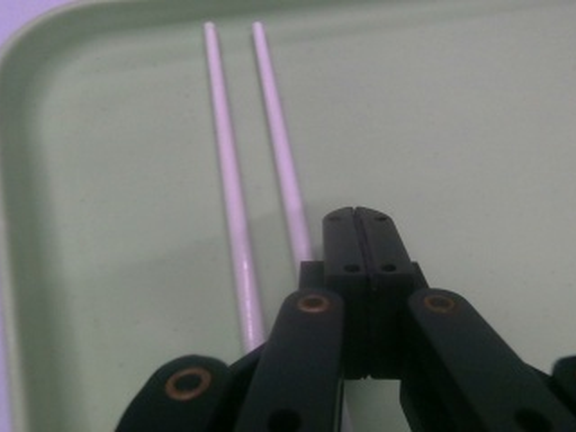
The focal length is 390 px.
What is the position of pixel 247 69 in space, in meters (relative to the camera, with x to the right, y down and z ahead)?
(-0.014, -0.050, 0.134)

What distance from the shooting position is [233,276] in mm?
109

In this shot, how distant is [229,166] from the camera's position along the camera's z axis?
0.392ft

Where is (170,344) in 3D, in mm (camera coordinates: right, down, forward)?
(-29, 32, 100)

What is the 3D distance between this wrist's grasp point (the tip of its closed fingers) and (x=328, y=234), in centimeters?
2.6

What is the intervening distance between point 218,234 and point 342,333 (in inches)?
2.33

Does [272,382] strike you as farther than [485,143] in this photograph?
No

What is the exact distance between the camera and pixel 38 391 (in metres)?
0.087

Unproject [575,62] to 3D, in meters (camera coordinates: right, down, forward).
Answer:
(0.123, -0.066, 0.157)

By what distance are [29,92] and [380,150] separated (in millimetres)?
107

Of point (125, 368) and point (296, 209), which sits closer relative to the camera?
point (125, 368)

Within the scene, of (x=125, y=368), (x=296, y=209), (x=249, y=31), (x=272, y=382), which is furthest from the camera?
(x=249, y=31)

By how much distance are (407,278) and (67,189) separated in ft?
0.308

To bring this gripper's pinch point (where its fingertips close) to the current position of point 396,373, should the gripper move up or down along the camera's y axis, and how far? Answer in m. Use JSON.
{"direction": "down", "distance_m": 0.024}

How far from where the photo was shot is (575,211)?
0.425 feet

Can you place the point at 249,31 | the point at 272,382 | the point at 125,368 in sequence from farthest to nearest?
the point at 249,31 > the point at 125,368 > the point at 272,382

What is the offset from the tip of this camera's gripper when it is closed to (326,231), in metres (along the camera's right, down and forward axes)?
(-0.009, -0.004, -0.023)

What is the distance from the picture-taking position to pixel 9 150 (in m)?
0.107

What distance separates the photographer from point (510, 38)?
0.157 metres

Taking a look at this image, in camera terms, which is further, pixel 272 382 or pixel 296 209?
pixel 296 209

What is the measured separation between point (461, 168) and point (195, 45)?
0.329ft

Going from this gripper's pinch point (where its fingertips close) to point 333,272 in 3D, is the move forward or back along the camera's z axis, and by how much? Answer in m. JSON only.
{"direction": "back", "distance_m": 0.037}

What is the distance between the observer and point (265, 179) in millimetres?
120

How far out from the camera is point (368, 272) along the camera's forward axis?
76mm

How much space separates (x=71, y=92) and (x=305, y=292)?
99mm

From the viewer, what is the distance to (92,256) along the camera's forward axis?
0.106m
